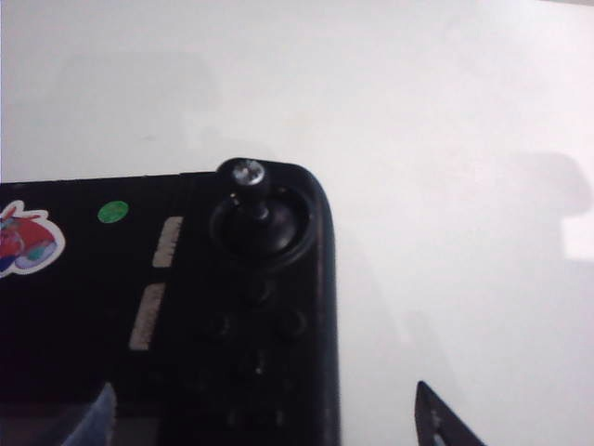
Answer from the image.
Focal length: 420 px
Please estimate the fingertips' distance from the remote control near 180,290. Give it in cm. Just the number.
3.6
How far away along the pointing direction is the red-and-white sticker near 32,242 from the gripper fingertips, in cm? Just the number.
4.5
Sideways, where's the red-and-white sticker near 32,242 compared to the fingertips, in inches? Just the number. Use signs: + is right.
-3.0
